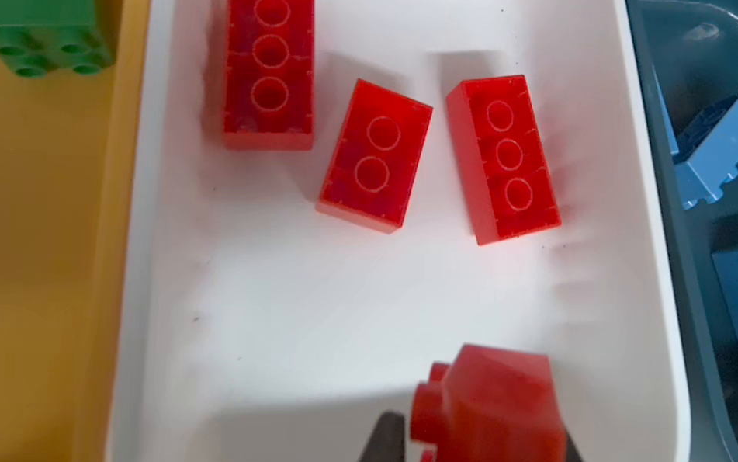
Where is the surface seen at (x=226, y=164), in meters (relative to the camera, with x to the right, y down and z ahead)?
(-0.052, -0.025, 0.211)

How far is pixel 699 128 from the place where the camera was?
237mm

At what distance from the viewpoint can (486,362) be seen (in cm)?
9.0

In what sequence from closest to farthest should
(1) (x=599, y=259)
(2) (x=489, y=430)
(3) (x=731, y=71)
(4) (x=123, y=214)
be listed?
(2) (x=489, y=430), (4) (x=123, y=214), (1) (x=599, y=259), (3) (x=731, y=71)

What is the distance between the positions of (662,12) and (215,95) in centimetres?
23.7

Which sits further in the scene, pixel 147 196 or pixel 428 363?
pixel 428 363

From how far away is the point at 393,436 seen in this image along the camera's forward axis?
0.086 m

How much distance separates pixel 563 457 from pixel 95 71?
0.199m

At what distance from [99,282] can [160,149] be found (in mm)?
33

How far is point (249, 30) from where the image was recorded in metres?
0.199

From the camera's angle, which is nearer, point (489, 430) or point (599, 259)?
point (489, 430)

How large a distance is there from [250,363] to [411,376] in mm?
59

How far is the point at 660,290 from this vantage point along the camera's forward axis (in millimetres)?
170

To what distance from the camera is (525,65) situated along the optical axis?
237 mm

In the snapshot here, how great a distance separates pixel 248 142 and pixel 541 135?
0.420ft

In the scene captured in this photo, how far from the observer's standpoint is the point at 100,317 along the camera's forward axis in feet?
0.466

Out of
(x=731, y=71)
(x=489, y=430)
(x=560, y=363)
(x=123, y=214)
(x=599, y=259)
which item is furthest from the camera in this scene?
(x=731, y=71)

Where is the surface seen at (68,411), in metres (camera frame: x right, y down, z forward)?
(-0.091, 0.050, 0.196)

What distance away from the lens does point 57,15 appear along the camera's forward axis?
0.582 ft

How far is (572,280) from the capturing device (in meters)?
0.217

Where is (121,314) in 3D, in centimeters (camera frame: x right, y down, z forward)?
(-5.7, 1.7, 14.3)

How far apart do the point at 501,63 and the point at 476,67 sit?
0.044 feet

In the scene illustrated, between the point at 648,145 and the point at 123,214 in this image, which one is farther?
the point at 648,145
